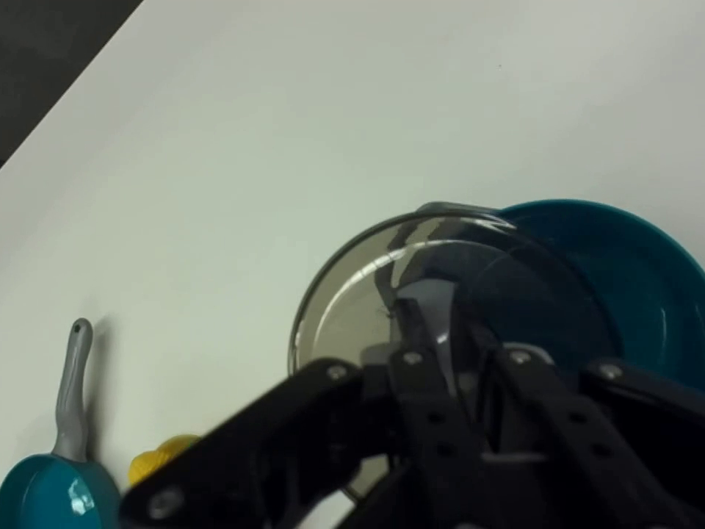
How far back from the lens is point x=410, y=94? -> 317 millimetres
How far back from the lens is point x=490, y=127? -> 298 millimetres
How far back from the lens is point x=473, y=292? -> 175 millimetres
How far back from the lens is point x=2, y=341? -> 445 millimetres
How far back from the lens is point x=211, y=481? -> 87 millimetres
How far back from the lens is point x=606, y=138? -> 275 millimetres
